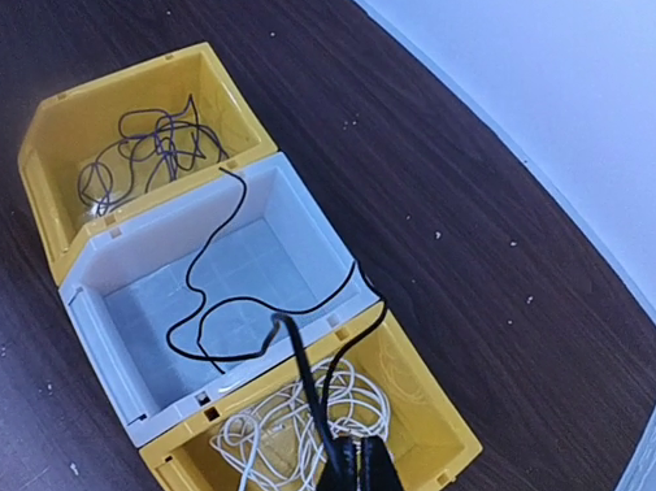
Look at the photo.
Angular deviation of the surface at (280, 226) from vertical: 0°
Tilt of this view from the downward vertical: 26°
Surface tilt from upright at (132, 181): 89°
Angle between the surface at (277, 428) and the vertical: 83°
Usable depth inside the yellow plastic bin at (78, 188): 8cm
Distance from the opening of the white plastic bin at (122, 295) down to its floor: 8cm
